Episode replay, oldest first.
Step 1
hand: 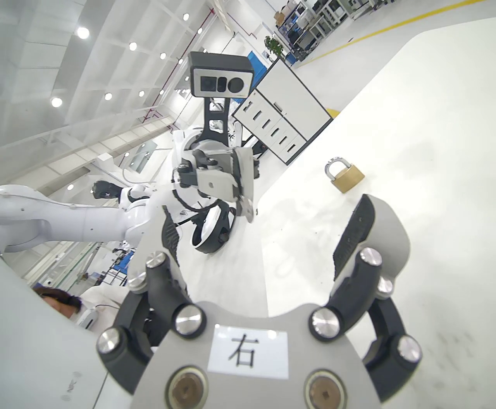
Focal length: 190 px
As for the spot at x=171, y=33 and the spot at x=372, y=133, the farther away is the spot at x=171, y=33.
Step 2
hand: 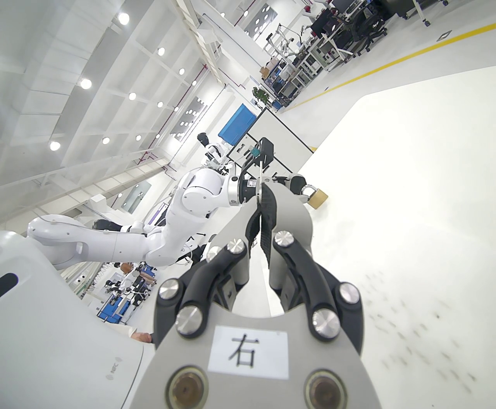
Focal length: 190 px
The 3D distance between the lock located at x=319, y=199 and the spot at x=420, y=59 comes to 2.50 meters.
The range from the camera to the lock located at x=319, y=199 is 0.44 meters.
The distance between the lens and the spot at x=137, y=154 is 5.75 meters.
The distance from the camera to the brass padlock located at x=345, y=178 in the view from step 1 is 0.30 meters.
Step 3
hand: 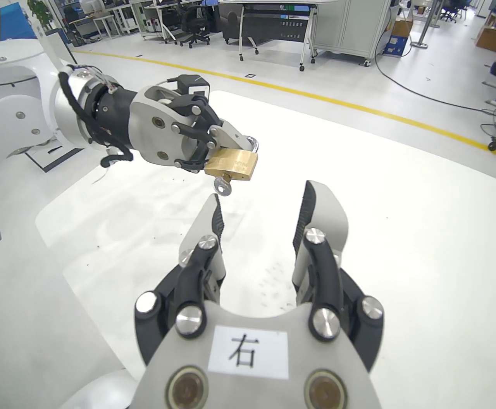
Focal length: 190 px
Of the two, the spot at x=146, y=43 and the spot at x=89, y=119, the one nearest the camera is the spot at x=89, y=119.
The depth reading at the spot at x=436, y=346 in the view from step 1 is 0.13 meters.
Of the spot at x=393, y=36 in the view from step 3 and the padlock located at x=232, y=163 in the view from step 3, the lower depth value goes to the padlock located at x=232, y=163 in the view from step 3.
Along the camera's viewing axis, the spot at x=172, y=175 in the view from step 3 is 0.40 meters out.
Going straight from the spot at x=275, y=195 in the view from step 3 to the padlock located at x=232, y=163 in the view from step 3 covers 0.17 meters.
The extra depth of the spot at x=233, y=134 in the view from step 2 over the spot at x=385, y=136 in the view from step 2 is 2.04 meters.
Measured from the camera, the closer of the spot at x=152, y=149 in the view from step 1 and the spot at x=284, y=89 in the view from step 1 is the spot at x=284, y=89 in the view from step 1.
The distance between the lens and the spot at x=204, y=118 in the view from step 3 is 0.19 meters.
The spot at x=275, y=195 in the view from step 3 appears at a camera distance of 0.34 meters.
